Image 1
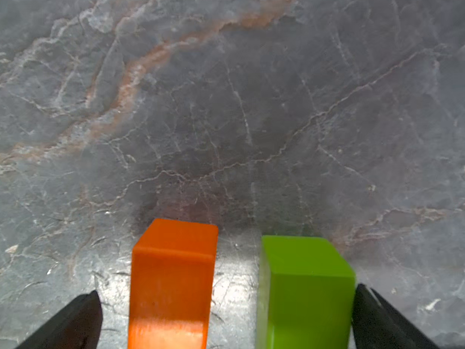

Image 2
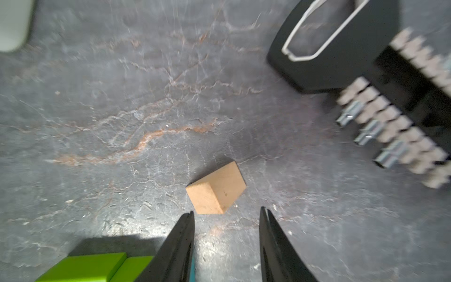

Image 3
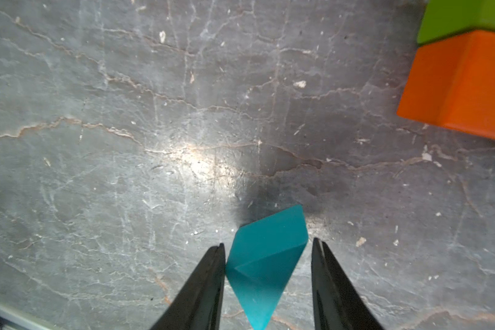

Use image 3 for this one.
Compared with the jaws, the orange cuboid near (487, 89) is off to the right.
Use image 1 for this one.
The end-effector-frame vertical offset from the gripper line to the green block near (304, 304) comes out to 0.5 in up.
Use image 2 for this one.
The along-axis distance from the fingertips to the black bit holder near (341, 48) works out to 4.2 in.
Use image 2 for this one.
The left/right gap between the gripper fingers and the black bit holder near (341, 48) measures 4.2 in right.
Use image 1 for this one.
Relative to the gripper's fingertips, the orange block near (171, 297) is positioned 0.9 in left, 0.4 in up and 0.0 in forward.
